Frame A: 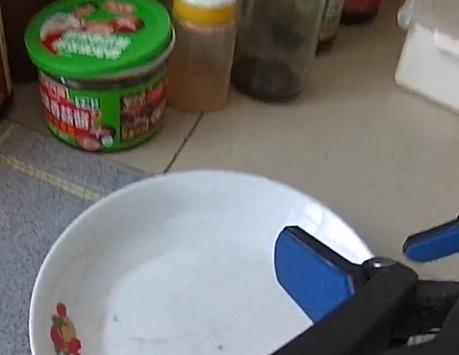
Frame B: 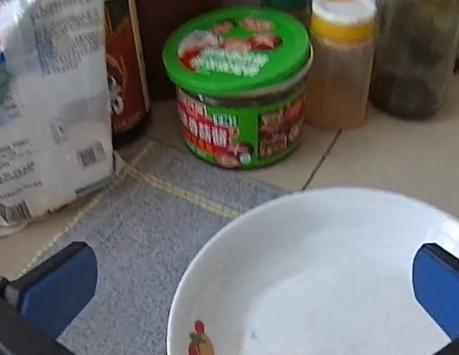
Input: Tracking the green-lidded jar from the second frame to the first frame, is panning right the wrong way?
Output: yes
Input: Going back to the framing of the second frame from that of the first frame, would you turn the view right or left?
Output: left
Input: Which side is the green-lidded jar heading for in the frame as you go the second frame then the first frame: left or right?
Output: left
